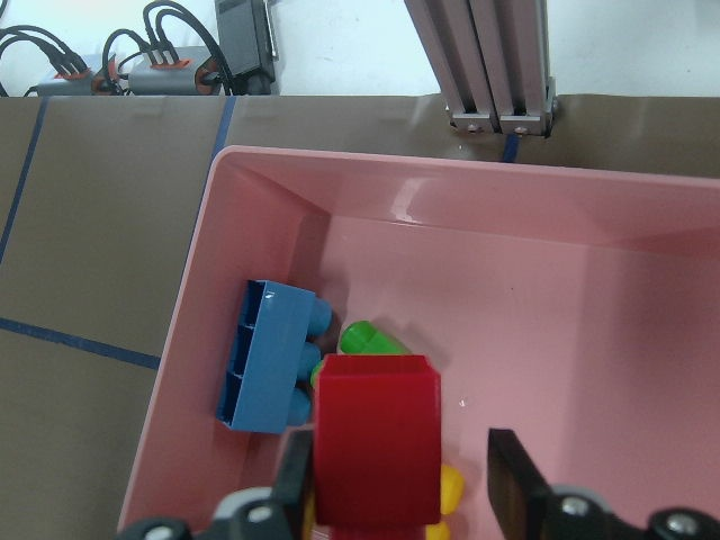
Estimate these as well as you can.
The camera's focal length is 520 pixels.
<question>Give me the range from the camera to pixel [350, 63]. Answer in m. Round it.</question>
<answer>0.51 meters</answer>
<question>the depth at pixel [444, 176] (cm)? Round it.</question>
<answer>28 centimeters</answer>
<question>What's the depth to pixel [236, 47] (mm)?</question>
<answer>531 millimeters</answer>
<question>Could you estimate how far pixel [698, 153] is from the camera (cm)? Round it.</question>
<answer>32 centimeters</answer>
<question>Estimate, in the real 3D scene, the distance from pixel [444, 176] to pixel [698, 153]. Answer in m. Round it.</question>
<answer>0.17 meters</answer>
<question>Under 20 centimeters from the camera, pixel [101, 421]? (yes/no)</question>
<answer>no</answer>
